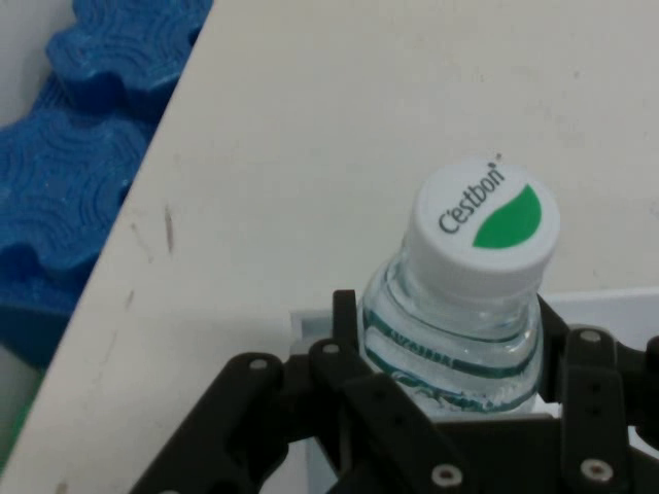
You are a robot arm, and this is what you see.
Relative to the camera, the spot at pixel (134, 418) sits at a depth of 31.1 cm.
Relative to the camera, the spot at pixel (57, 27) sits at a depth of 52.9 cm.
Relative to the camera, the spot at pixel (173, 27) sits at a depth of 50.2 cm.
Relative to the camera, the spot at pixel (578, 225) sits at a depth of 36.4 cm.
Relative to the camera, the spot at pixel (220, 404) sits at a depth of 12.6 cm.
Relative to the camera, the spot at pixel (322, 192) sits at a depth of 38.0 cm.
The distance between the lens and the spot at pixel (584, 285) is 34.5 cm.
The distance separating the spot at pixel (57, 27) and the spot at pixel (584, 285) is roughly 46.1 cm.
